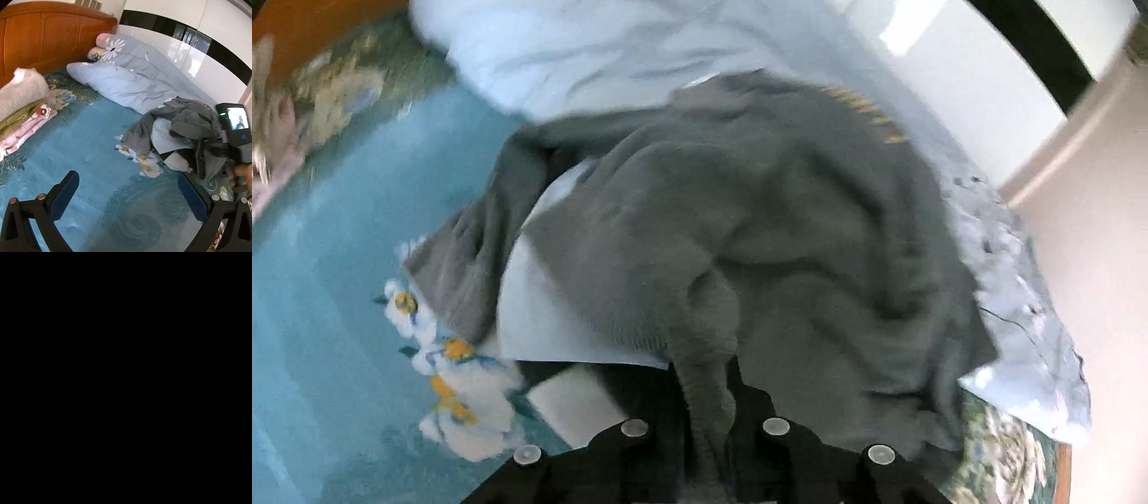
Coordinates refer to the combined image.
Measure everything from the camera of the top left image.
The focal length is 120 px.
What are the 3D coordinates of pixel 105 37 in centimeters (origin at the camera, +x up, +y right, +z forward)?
(82.0, -19.2, 85.7)

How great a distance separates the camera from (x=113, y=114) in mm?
486

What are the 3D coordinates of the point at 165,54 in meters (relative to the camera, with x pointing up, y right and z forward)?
(0.973, 0.532, 1.331)

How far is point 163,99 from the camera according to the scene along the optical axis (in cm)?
60.7

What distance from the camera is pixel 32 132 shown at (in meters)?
0.29

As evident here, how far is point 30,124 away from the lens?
11.19 inches

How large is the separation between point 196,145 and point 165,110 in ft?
0.57

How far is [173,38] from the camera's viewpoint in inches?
46.11

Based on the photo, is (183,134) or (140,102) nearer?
(183,134)

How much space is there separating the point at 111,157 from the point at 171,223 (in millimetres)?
250

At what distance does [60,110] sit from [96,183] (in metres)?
0.33

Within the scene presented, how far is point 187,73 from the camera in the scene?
1.36m

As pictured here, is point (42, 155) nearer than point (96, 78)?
Yes

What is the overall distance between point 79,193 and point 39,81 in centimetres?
33.5

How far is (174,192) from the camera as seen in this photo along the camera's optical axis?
0.913ft

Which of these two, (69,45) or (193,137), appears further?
(69,45)

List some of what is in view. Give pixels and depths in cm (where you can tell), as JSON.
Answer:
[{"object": "wooden headboard", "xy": [38, 38]}, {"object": "pale blue duvet", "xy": [135, 77], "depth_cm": 57.0}, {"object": "teal bedspread", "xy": [87, 147], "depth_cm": 33.3}, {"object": "sweater", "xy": [189, 124]}]

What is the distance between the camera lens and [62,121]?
1.263 ft
